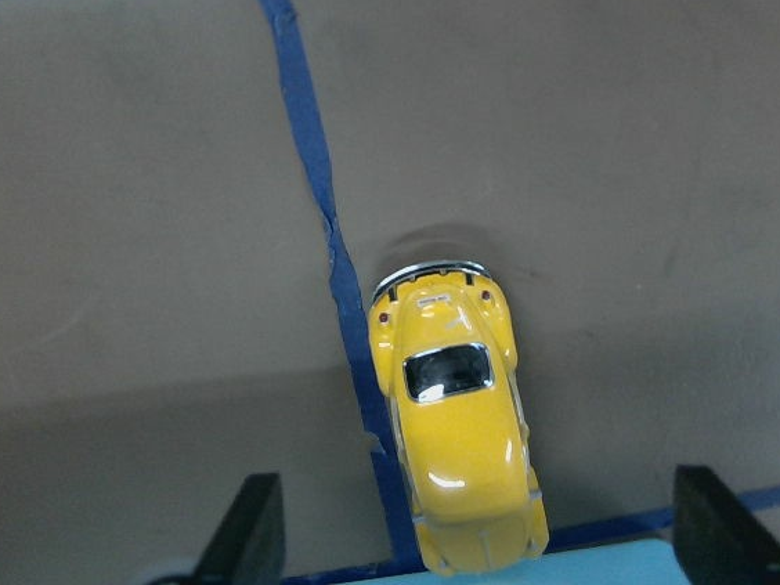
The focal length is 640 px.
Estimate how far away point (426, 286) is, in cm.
21.1
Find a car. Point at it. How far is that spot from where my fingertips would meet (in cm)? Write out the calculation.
Where the fingertips would meet: pixel (474, 489), depth ~ 16.0 cm
Car: pixel (440, 322), depth ~ 20.4 cm
Ahead = object depth - fingertip depth = 20.4 - 16.0 = 4.4 cm
Right of the fingertips ~ -0.8 cm
Down from the fingertips ~ -3.6 cm
Straight-line distance = sqrt(ahead**2 + right**2 + down**2) = sqrt(4.4**2 + (-0.8)**2 + (-3.6)**2) = 5.7 cm
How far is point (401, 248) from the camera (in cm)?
22.1
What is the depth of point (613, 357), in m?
0.235
